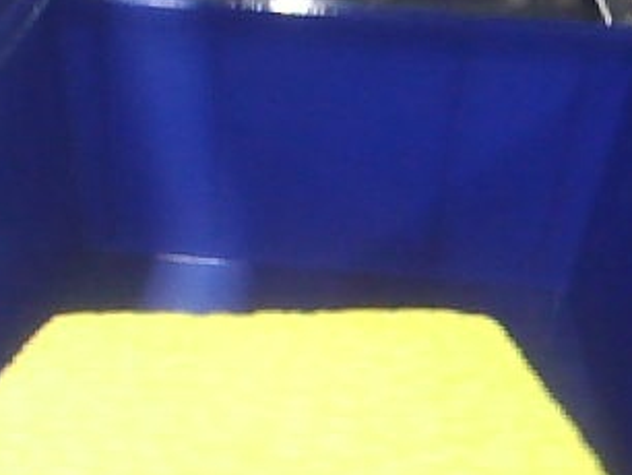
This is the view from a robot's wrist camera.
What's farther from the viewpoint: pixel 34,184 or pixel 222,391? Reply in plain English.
Pixel 34,184 sits farther back.
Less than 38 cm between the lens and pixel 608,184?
No
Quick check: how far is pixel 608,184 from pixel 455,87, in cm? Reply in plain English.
10.1 cm
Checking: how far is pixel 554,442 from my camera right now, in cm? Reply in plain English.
That's 8.6 cm.
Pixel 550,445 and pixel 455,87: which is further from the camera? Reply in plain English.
Looks like pixel 455,87.
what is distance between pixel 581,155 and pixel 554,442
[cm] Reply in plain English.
I get 53.6 cm.
